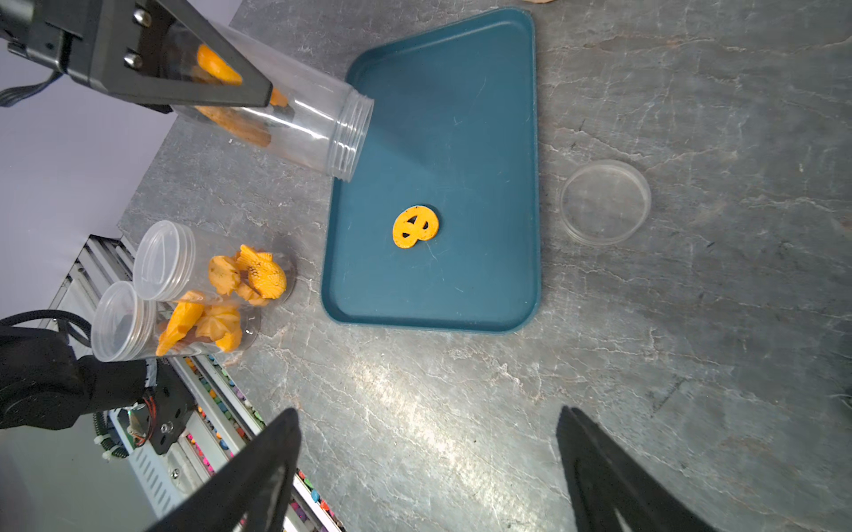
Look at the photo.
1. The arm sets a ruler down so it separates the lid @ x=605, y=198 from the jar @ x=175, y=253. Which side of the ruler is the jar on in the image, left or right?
Left
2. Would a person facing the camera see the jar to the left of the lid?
No
